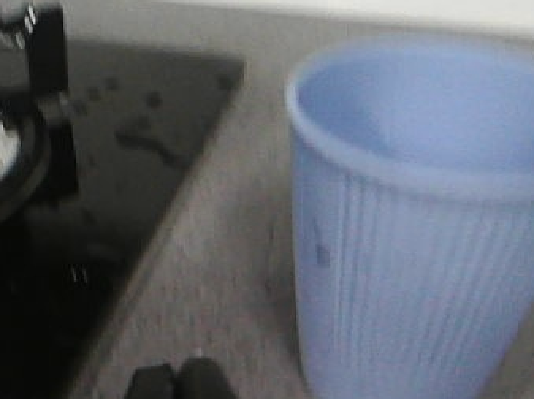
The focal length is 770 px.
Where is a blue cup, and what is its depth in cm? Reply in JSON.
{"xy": [446, 227], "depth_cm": 18.3}
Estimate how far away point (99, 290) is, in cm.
29.3
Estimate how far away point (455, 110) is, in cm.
24.2
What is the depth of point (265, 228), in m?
0.334
